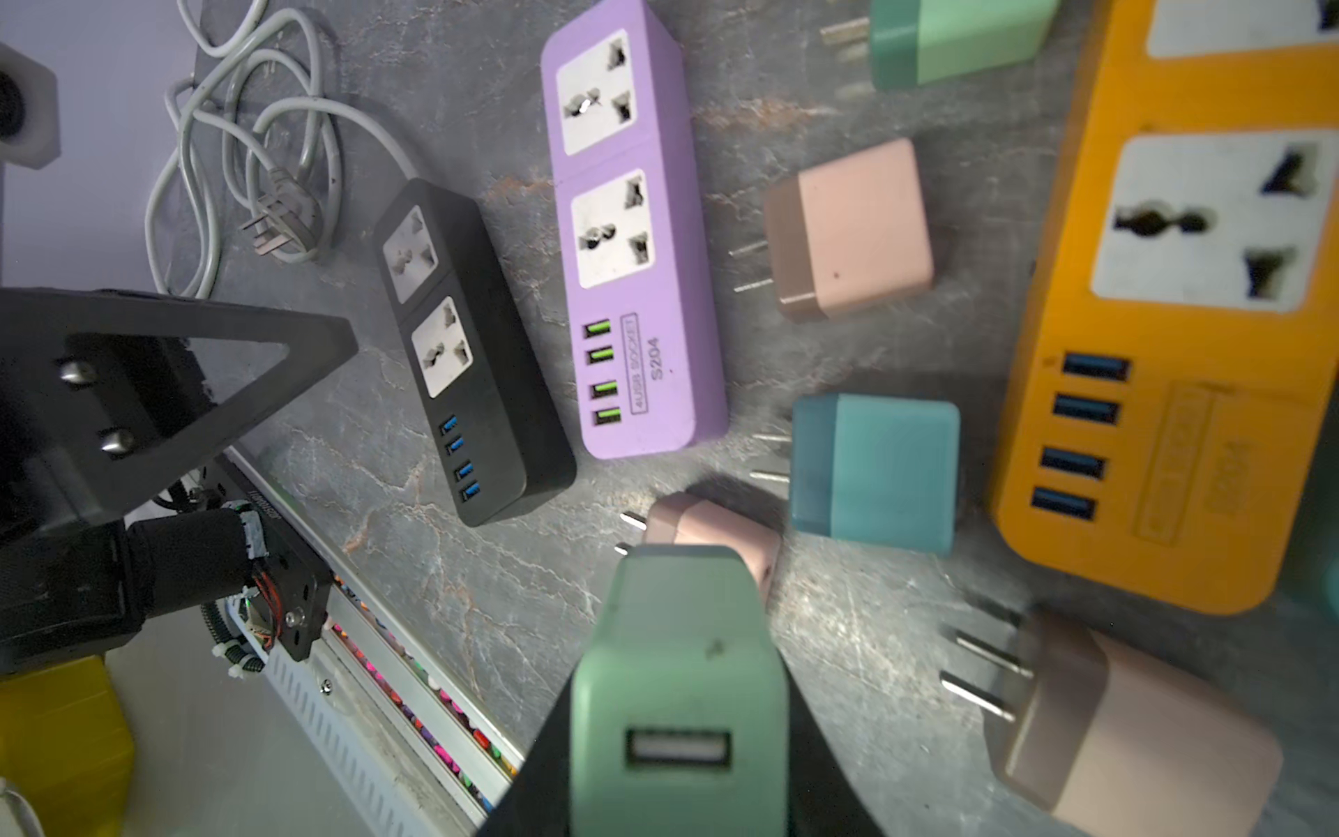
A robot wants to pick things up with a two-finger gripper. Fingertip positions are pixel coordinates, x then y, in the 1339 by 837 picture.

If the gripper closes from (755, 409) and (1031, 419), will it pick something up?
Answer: No

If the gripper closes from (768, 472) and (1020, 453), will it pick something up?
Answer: No

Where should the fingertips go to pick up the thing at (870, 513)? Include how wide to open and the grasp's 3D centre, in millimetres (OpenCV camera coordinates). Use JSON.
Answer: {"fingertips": [[840, 566], [911, 352]], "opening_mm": 70, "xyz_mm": [65, 18, 154]}

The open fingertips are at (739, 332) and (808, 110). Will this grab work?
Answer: No

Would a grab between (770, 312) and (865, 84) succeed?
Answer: No

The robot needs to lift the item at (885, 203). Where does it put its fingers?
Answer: [[755, 279], [967, 213]]

